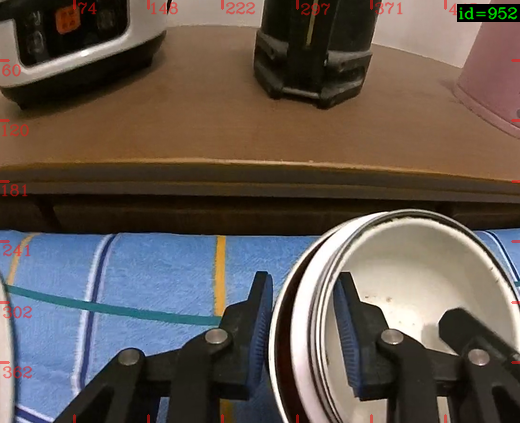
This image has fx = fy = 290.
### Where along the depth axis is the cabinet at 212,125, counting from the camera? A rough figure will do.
Approx. 200 millimeters.

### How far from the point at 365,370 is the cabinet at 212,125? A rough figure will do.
Approx. 180 millimeters.

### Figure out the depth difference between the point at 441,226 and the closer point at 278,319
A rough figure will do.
Approx. 29 millimeters.

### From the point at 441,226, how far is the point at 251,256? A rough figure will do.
Approx. 112 millimeters.

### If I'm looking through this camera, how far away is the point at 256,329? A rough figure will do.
Approx. 86 millimeters.

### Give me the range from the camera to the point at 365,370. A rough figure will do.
Approx. 65 millimeters.

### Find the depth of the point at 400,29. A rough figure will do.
Approx. 436 millimeters.

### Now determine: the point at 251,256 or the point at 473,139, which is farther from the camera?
The point at 473,139.

